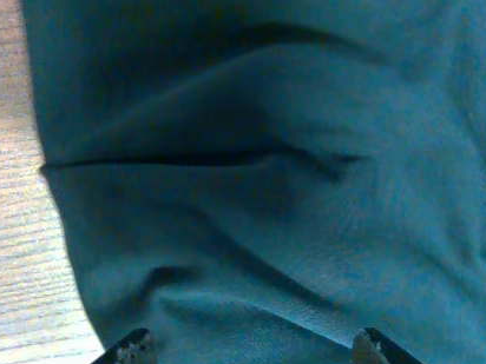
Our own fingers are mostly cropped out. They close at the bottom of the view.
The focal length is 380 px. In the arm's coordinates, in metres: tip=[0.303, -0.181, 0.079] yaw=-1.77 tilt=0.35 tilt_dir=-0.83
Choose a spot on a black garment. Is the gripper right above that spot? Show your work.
Black garment: at (286, 139)
Where the gripper would land: (216, 256)
Offset right in the picture ≈ 0.031 m
Offset up in the picture ≈ 0.053 m
Picture right, in the arm's axes = (cos(yaw), sin(yaw)) = (cos(-1.77), sin(-1.77)) = (-0.198, -0.980)
Picture up, in the arm's axes = (-sin(yaw), cos(yaw)) = (0.980, -0.198)
Move = offset right × picture right + offset up × picture up = 0.031 × (-0.198, -0.980) + 0.053 × (0.980, -0.198) = (0.046, -0.041) m
New position = tip + move = (0.303, -0.181) + (0.046, -0.041) = (0.349, -0.222) m
Distance to move = √(0.046² + (-0.041)²) = 0.062 m
Lined up (within 0.02 m)? 0.062 ≥ 0.02, so no
